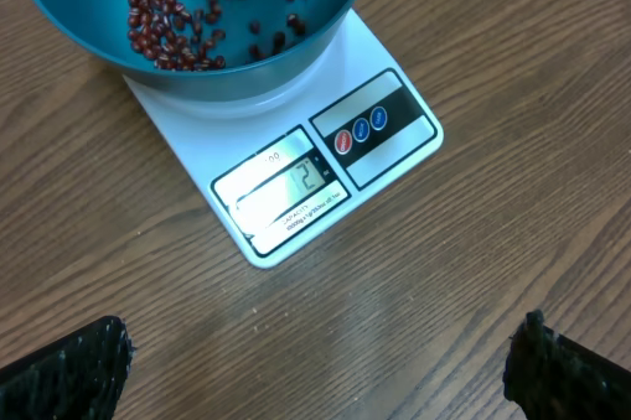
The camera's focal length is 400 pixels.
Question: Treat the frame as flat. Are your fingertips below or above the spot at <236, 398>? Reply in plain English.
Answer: In the frame, the fingertips are above the spot at <236, 398>.

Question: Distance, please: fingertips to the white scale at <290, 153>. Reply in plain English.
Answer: The white scale at <290, 153> is located 0.167 meters from the end effector's fingertips.

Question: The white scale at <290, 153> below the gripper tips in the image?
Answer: No.

